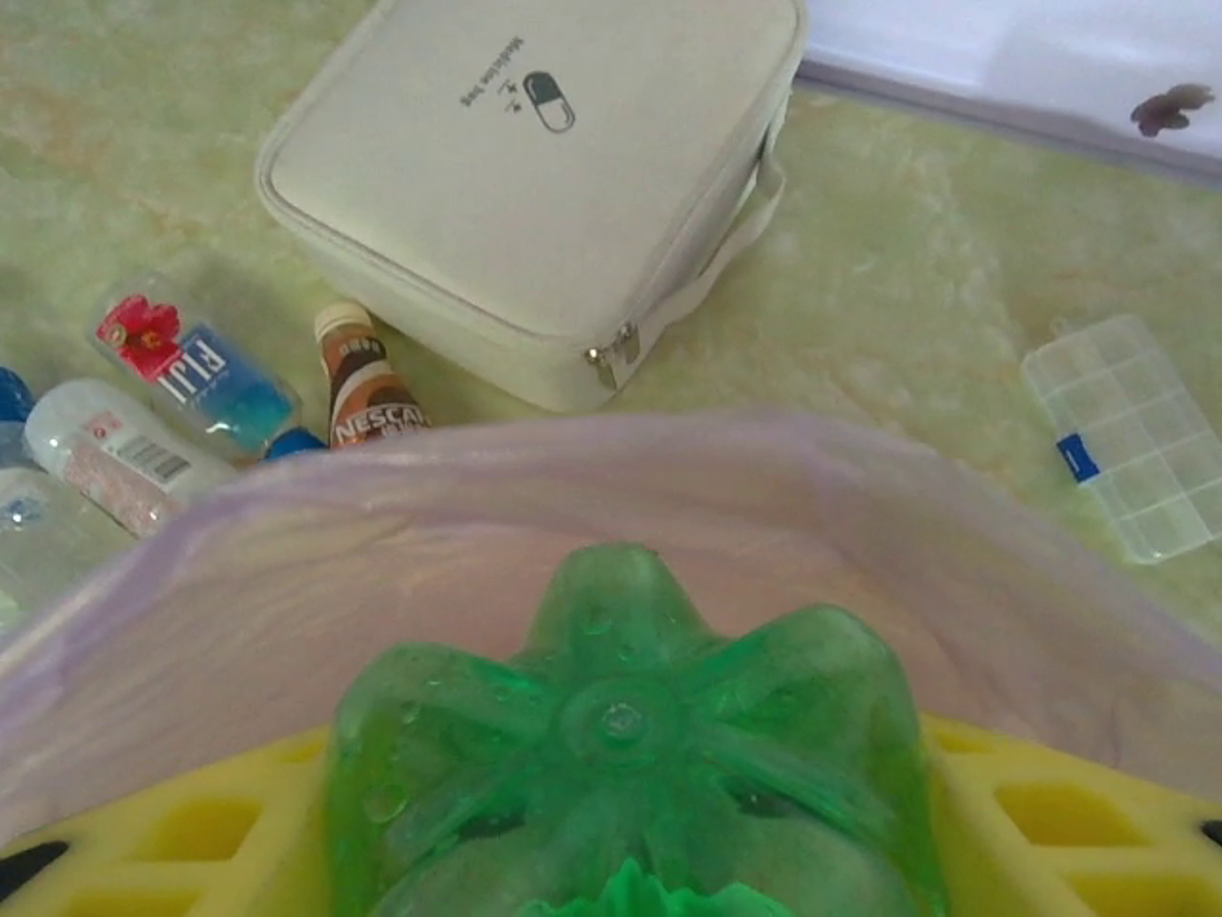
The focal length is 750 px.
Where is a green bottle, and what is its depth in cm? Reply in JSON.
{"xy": [652, 765], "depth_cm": 6.6}
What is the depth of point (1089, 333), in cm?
41.1
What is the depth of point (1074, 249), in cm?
44.4
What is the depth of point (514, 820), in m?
0.065
